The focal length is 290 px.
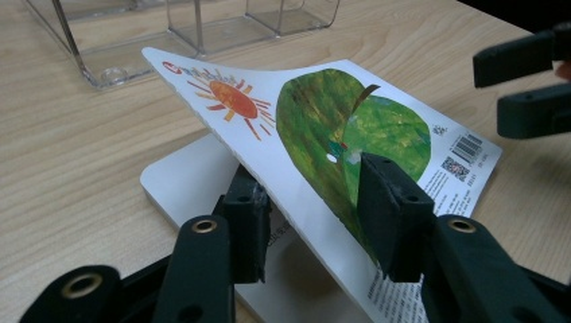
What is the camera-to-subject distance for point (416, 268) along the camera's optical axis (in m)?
0.076

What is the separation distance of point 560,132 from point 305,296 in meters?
0.143

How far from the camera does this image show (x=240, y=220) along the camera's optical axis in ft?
0.241

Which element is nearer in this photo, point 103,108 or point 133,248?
point 133,248

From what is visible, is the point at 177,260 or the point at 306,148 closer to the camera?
the point at 177,260

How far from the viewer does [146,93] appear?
193 millimetres

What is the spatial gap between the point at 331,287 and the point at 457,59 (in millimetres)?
295

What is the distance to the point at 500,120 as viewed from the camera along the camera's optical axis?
0.481ft

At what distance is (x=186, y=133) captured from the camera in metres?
0.175

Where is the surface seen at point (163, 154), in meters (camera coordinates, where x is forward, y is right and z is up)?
(0.162, -0.068, 0.004)

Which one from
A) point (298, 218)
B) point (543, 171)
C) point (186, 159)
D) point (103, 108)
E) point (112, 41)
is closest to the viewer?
point (298, 218)

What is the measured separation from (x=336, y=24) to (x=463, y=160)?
0.212 meters

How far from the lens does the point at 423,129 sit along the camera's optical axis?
19.0cm

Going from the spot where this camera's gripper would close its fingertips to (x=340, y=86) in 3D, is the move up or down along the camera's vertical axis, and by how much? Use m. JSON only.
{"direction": "up", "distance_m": 0.058}

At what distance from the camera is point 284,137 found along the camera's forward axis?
0.379 ft

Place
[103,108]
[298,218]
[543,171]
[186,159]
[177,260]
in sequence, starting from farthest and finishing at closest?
[543,171]
[103,108]
[186,159]
[298,218]
[177,260]

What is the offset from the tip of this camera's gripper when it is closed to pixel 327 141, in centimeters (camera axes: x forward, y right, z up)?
(3.4, 1.2, 1.7)

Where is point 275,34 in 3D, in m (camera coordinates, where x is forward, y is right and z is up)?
(0.273, -0.010, 0.119)

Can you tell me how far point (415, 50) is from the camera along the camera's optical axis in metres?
0.307

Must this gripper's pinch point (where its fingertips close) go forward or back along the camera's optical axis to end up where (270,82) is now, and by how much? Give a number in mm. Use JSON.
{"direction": "forward", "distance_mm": 49}

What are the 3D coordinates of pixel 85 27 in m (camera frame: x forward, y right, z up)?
(0.235, -0.162, 0.109)

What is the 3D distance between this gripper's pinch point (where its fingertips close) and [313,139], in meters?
0.028

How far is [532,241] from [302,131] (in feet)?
0.481

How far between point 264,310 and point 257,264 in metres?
0.052

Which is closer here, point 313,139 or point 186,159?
point 313,139

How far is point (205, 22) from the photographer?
0.273m

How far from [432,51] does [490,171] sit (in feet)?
0.611
